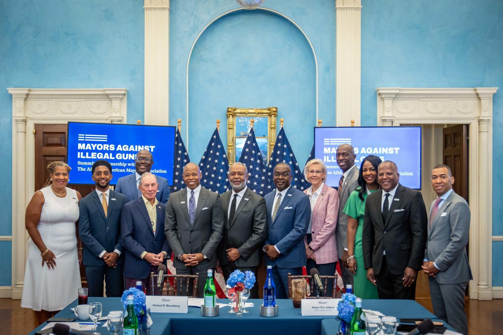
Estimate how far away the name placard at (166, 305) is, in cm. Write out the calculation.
Opposite edges: (146, 304), (188, 304)
Physical span ~ 26.3 cm
Apparent span = 188 - 146 = 42 px
Focal length ~ 500 px
Distance = focal length * physical span / apparent span = 500 * 26.3 / 42 = 313.1 cm
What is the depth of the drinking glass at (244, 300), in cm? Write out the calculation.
Opposite edges: (246, 288), (244, 313)
Physical span ~ 15.6 cm
Apparent span = sqrt((246 - 244)**2 + (313 - 288)**2) = 25 px
Distance = focal length * physical span / apparent span = 500 * 15.6 / 25 = 312.0 cm
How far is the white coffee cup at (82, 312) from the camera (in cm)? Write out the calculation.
Opposite edges: (81, 304), (81, 320)
Physical span ~ 9.4 cm
Apparent span = 320 - 304 = 16 px
Distance = focal length * physical span / apparent span = 500 * 9.4 / 16 = 293.8 cm
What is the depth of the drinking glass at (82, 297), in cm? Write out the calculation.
Opposite edges: (82, 287), (82, 304)
Physical span ~ 10.7 cm
Apparent span = 304 - 287 = 17 px
Distance = focal length * physical span / apparent span = 500 * 10.7 / 17 = 314.7 cm
